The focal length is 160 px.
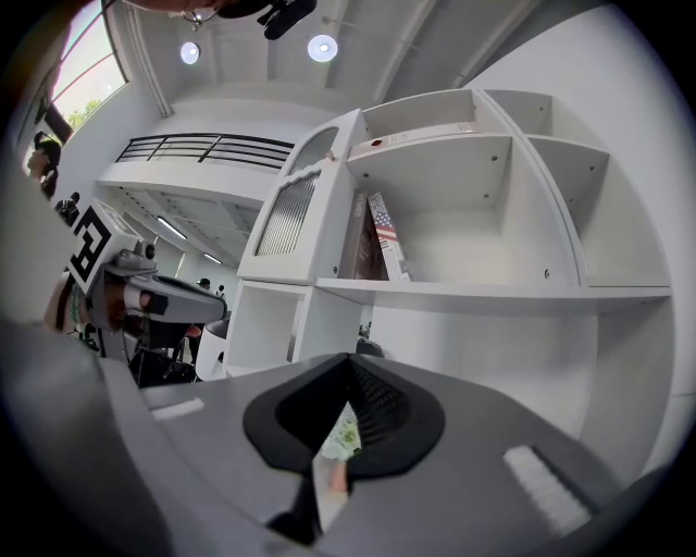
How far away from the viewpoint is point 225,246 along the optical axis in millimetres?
4061

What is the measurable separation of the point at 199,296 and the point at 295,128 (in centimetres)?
352.9

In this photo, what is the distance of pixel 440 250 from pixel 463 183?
19.4 centimetres

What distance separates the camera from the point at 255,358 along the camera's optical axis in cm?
44.0

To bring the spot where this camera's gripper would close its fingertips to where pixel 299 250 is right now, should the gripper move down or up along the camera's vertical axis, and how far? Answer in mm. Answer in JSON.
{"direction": "up", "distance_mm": 103}

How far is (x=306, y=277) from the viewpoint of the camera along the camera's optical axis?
0.28m

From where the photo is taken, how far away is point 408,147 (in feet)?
0.97

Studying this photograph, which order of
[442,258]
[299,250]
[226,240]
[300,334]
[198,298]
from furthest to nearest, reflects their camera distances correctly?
[226,240]
[442,258]
[299,250]
[300,334]
[198,298]

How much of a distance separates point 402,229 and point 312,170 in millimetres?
328

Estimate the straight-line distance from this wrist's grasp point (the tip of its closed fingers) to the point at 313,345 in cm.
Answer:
20.6

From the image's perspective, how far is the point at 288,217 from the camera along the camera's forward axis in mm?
396

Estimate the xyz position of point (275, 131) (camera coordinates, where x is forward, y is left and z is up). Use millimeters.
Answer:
(2175, 1304, 2548)

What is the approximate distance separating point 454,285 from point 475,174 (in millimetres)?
336

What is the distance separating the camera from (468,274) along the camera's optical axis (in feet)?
1.25

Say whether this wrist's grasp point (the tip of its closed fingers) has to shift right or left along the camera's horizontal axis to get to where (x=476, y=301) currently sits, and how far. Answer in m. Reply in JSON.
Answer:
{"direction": "right", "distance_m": 0.191}

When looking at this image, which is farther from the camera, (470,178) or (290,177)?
(290,177)

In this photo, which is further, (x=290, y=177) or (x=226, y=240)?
(x=226, y=240)

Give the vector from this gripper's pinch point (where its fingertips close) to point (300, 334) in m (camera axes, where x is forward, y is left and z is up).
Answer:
(0.163, 0.078, -0.048)

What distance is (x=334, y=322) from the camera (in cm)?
34.1

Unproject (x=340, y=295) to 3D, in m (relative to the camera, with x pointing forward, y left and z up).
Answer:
(0.335, 0.019, -0.039)

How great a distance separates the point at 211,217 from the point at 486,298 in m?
3.83

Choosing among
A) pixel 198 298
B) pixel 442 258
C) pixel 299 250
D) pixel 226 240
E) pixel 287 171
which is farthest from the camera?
pixel 226 240

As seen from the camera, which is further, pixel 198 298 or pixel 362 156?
pixel 362 156

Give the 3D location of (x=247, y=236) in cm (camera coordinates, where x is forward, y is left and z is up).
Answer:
(311.6, 218.2, 84.5)

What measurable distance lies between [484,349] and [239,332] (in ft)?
2.45

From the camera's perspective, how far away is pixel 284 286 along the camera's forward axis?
0.32 metres

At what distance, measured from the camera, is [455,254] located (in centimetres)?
41.3
